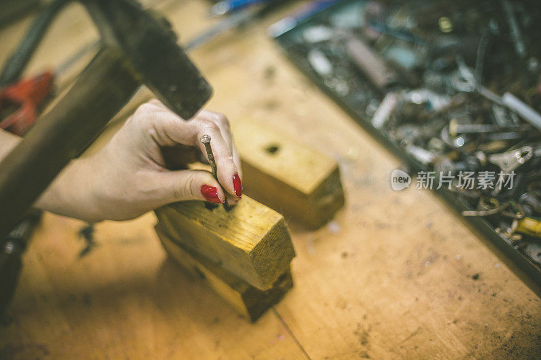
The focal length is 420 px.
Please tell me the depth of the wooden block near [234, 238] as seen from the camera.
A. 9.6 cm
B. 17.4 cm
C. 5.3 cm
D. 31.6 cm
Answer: D.
